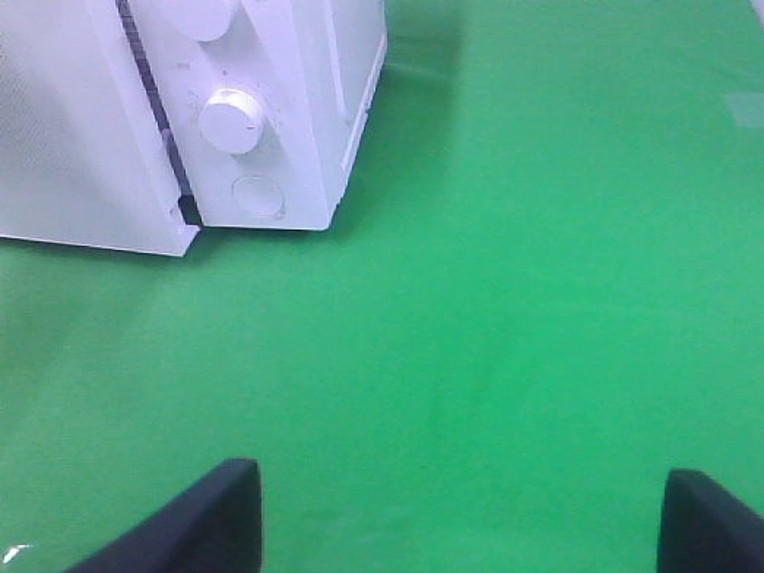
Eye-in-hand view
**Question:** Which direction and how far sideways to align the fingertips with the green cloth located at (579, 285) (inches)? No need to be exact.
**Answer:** 3 in to the right

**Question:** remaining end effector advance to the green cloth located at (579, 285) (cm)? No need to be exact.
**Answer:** 38 cm

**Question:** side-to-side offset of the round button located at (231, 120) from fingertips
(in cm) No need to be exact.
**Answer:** 13 cm to the left

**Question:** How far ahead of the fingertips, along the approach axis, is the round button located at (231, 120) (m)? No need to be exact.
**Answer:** 0.35 m

